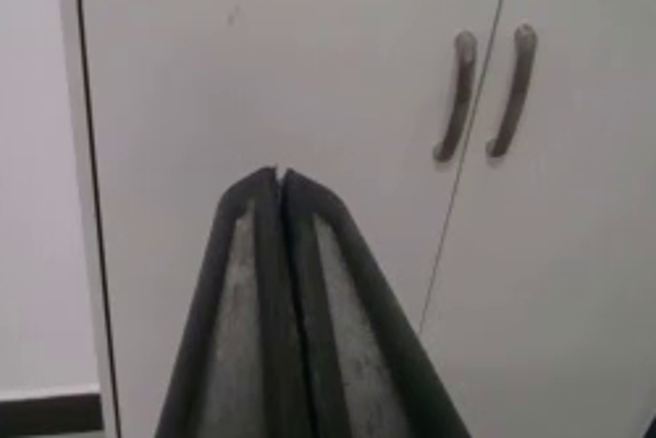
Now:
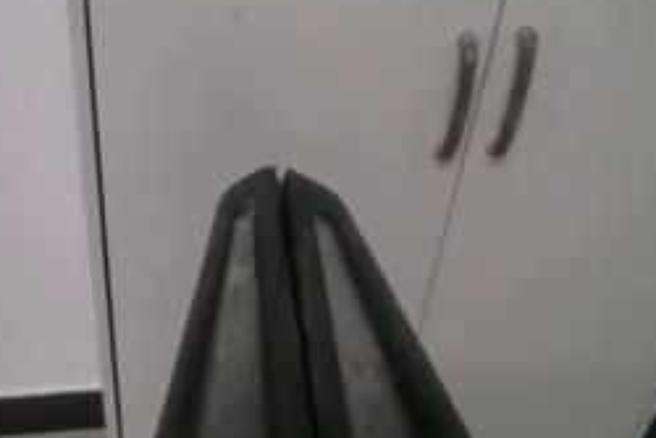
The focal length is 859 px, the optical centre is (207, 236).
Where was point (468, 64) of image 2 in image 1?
[466, 64]
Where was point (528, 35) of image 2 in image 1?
[527, 35]
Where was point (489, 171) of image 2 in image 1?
[488, 172]
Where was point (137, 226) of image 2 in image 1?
[134, 230]
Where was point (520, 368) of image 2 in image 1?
[521, 368]
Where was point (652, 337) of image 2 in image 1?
[652, 335]
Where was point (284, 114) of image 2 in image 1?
[281, 116]
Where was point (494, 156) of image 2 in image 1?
[493, 156]
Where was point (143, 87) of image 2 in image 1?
[137, 90]
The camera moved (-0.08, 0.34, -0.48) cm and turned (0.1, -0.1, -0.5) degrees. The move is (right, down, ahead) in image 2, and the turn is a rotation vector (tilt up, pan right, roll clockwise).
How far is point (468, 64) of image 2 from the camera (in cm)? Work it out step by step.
Same point in image 1: (466, 64)
Lens distortion: small
Corrected for the turn = (466, 64) rotated by (-0.1, 0.1, 0.5) degrees = (469, 68)
Shift in y = 68 - 64 = 4 px, too small to triangulate
Depth ≈ 50.1 cm
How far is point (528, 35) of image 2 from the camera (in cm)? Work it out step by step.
Same point in image 1: (527, 35)
Lens distortion: small
Corrected for the turn = (527, 35) rotated by (-0.1, 0.1, 0.5) degrees = (530, 39)
Shift in y = 39 - 35 = 4 px, too small to triangulate
Depth ≈ 49.8 cm
